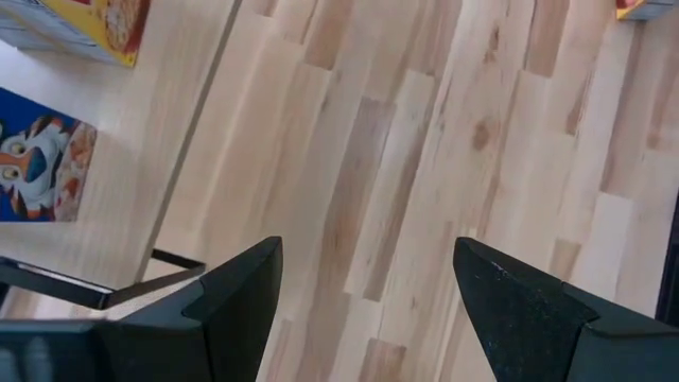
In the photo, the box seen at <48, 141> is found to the left of the gripper.
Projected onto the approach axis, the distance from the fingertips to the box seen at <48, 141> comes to 11 cm.
